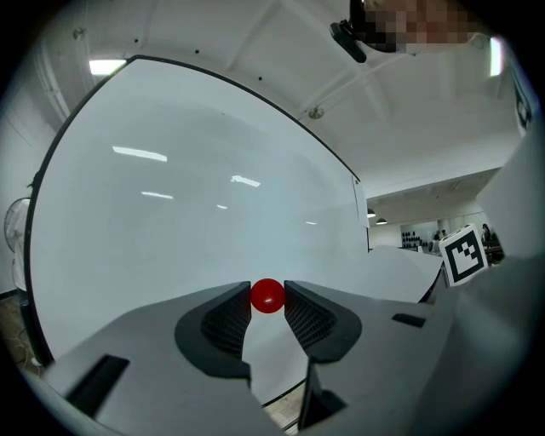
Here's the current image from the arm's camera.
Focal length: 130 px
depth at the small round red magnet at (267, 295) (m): 0.10
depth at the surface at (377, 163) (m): 2.16
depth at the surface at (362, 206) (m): 0.67
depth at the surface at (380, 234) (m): 5.29
